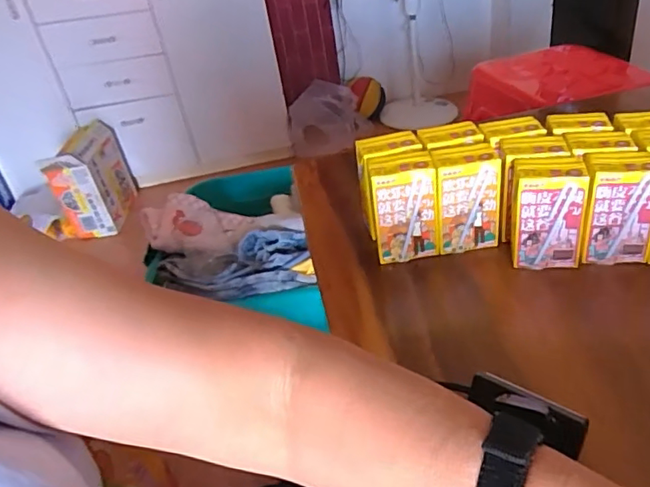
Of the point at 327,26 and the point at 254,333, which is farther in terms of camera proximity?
the point at 327,26

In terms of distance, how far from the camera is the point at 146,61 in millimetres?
2183

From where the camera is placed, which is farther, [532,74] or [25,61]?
[25,61]

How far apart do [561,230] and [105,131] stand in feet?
7.174

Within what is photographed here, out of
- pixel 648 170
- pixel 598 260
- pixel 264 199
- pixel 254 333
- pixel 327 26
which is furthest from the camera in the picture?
pixel 327 26

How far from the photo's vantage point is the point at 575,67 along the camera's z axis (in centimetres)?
99.7

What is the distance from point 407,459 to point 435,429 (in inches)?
0.76

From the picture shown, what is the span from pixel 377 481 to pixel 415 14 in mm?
2430

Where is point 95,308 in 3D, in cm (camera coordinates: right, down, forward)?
(-10.0, 2.8, 25.9)

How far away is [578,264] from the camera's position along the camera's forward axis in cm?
50.8

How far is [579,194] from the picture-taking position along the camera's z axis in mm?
460

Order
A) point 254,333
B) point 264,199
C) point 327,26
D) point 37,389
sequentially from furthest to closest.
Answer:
point 327,26 > point 264,199 > point 254,333 > point 37,389

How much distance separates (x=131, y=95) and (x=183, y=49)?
0.282 metres

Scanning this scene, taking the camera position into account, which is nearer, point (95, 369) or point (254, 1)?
point (95, 369)

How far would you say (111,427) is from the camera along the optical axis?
0.899 ft

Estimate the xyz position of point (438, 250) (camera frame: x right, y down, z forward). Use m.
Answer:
(0.122, 0.006, 0.555)

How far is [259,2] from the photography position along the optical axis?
2.055 metres

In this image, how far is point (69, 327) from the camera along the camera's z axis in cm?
25.1

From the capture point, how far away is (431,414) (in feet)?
0.894

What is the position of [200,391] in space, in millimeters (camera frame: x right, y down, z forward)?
(-58, 70, 276)

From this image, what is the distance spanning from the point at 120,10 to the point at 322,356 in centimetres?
215.2

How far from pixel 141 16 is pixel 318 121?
77.6 centimetres

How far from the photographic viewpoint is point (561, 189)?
459mm
